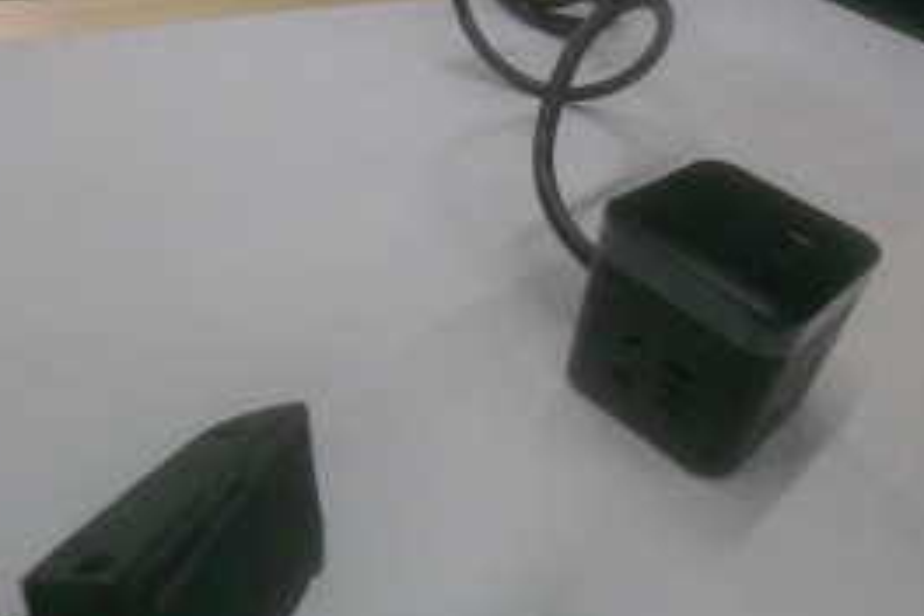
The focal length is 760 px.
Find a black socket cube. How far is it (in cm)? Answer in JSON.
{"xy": [733, 271], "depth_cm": 17.9}
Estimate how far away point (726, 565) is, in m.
0.189
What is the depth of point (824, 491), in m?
0.214
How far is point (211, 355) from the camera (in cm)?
20.8
